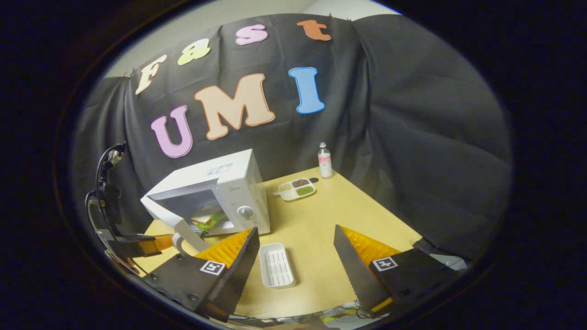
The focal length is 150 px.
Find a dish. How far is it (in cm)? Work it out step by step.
Pixel: (296, 188)
Endpoints: (275, 194), (313, 185)
Size in pixels = sqrt((313 - 275)^2 + (194 - 185)^2) = 39 px
Physical size: about 17.9 cm
Depth = focal length * physical size / size in pixels = 150 * 17.9 / 39 = 68.8 cm
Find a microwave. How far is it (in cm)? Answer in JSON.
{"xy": [220, 192], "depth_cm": 33.8}
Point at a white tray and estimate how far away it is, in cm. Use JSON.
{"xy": [276, 265], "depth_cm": 30.1}
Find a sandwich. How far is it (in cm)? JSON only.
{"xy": [207, 220], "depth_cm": 40.7}
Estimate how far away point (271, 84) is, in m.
0.60
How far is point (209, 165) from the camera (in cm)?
48.0
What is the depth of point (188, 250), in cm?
35.5
